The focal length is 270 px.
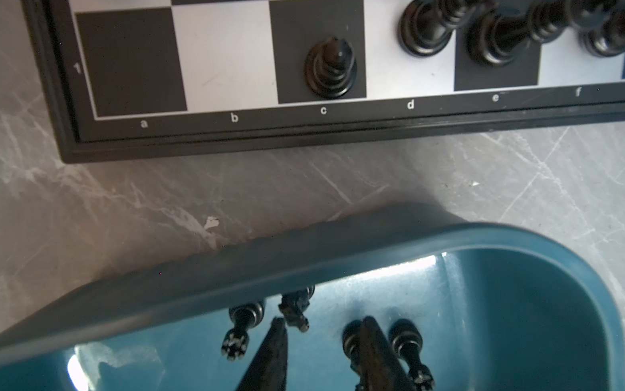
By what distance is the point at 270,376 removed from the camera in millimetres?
70

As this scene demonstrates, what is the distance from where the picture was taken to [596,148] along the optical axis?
0.427ft

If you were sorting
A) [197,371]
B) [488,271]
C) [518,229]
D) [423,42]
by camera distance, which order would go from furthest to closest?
[197,371] > [488,271] > [423,42] > [518,229]

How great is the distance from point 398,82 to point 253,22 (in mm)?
60

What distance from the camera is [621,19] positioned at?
88mm

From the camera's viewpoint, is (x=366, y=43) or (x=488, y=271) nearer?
(x=366, y=43)

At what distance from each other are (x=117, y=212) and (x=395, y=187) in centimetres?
13.9

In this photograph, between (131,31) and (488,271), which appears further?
(488,271)

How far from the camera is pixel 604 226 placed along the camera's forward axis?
14.0cm

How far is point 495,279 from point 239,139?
0.13 m

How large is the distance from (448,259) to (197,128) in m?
0.13

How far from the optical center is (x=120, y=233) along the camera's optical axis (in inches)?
5.56

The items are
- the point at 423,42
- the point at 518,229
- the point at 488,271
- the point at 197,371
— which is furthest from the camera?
the point at 197,371

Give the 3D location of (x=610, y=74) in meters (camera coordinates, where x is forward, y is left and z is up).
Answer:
(0.103, -0.124, 0.047)

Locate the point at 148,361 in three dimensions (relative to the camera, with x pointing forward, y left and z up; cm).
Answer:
(15.5, 8.8, -8.4)

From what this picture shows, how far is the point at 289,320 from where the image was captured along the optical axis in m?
0.13

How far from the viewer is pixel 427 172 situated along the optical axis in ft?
0.44

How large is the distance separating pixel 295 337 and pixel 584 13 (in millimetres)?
166

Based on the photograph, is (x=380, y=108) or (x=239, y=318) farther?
(x=239, y=318)

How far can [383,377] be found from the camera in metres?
0.07

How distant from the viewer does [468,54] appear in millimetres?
101

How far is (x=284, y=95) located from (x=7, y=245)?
157mm

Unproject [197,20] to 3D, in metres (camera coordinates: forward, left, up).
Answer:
(0.099, 0.042, 0.061)
